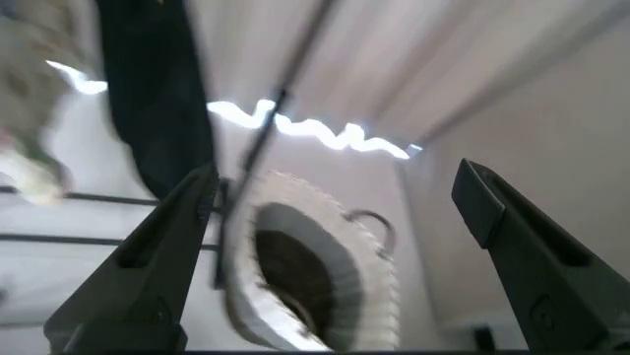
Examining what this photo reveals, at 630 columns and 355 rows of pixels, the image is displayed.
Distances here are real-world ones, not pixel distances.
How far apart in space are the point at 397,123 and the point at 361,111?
20.0cm

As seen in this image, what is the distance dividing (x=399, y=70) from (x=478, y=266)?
80.1 centimetres

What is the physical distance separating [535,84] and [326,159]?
84.5 centimetres

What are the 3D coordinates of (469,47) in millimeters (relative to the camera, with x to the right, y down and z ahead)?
(514, -424, 1043)

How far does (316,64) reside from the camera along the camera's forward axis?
104.2 centimetres

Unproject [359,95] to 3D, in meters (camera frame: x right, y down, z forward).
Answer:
(0.171, -0.297, 1.165)

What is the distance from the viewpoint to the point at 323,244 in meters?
1.07

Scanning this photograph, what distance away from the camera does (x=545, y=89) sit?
109.3 cm

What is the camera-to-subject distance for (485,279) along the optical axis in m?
1.19

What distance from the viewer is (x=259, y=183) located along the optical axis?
2.970ft

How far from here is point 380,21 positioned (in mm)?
914

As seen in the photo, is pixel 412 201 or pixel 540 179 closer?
pixel 540 179

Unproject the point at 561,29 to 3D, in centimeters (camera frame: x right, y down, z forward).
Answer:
(78.2, -46.3, 98.9)

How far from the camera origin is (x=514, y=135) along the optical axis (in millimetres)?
1175

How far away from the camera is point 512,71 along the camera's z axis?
1163 mm

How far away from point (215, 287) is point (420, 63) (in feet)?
3.38

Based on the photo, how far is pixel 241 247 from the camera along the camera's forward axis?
0.75 metres

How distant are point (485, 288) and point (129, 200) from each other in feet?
4.35

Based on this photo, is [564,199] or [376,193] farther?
[376,193]

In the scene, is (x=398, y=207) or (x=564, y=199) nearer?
(x=564, y=199)

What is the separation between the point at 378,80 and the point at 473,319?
0.96 metres
